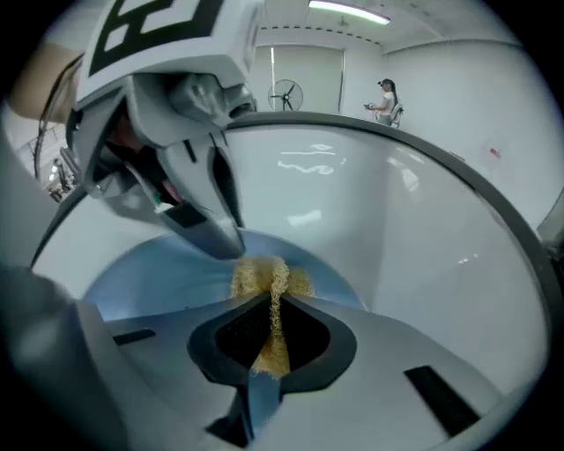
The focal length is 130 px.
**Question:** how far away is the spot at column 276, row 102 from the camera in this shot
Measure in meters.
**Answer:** approx. 2.238 meters

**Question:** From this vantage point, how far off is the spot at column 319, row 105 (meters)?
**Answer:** approx. 2.526 meters

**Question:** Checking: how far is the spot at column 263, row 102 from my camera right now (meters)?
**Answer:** approx. 2.523 meters

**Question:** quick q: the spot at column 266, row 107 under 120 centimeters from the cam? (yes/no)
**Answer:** no

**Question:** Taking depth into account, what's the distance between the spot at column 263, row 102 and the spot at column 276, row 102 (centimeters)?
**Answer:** approx. 56.5 centimeters

